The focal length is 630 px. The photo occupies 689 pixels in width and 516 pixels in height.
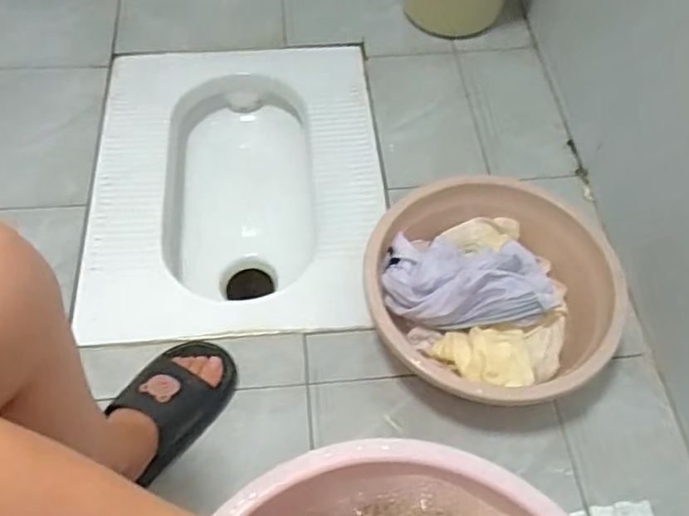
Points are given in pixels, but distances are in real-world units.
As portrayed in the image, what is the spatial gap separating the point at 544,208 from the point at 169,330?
525 millimetres

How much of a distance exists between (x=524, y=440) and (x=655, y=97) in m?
0.59

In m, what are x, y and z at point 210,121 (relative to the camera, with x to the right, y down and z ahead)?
(-0.246, -0.250, 1.162)

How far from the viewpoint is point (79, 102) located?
1069mm

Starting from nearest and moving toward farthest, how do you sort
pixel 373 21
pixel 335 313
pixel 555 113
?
1. pixel 335 313
2. pixel 555 113
3. pixel 373 21

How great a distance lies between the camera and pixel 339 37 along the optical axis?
4.001 feet

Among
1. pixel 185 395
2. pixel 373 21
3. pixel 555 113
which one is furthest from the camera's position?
pixel 373 21

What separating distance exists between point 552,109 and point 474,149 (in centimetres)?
15.0

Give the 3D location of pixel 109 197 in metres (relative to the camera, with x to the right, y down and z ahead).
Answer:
(-0.358, -0.093, 0.966)

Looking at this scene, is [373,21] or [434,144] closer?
[434,144]

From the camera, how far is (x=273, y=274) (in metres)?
1.07

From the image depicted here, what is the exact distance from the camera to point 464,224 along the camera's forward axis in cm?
88.5

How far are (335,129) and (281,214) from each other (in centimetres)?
18.3

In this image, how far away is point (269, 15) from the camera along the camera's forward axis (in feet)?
3.97

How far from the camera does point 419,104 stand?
111.5 centimetres

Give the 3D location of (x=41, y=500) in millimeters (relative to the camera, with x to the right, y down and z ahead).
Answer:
(-142, 114, 298)

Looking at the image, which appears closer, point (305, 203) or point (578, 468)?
point (578, 468)

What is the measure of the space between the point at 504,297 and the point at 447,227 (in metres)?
0.17

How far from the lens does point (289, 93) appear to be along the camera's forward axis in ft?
3.78

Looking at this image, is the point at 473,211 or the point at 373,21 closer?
the point at 473,211

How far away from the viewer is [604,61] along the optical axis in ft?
3.46

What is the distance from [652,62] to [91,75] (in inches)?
36.71

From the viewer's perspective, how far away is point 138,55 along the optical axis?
3.711ft
